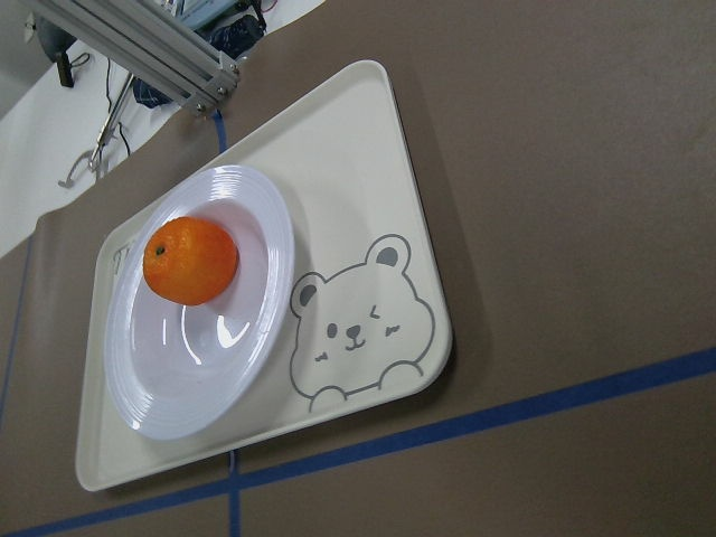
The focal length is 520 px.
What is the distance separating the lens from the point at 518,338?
280 mm

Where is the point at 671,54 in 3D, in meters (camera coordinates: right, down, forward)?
(0.168, -0.115, 0.278)

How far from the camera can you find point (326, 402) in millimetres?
339

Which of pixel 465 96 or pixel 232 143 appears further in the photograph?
pixel 232 143

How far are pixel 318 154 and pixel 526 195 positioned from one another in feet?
0.601

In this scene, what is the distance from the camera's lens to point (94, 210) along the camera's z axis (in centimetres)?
63.3

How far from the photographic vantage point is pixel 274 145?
459mm

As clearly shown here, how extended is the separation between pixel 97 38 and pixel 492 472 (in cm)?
46.7

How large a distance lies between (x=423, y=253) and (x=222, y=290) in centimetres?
18.7

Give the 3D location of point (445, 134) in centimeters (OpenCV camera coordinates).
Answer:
(5.9, -9.0, 35.1)

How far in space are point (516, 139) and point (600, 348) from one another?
0.137 metres

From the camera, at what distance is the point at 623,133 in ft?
0.919

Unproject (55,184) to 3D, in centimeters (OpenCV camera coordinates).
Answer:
(-59.5, -16.2, 101.1)

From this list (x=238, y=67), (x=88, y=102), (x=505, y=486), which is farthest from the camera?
(x=88, y=102)

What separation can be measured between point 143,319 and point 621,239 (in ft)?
1.365

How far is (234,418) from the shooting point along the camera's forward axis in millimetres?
384

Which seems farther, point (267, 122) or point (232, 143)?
point (232, 143)

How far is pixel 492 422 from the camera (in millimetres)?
275

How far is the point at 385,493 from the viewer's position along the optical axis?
0.298 meters

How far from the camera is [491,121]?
1.093 feet

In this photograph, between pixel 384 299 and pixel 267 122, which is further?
pixel 267 122

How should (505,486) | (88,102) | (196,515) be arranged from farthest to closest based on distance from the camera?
(88,102)
(196,515)
(505,486)

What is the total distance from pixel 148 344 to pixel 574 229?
382 millimetres
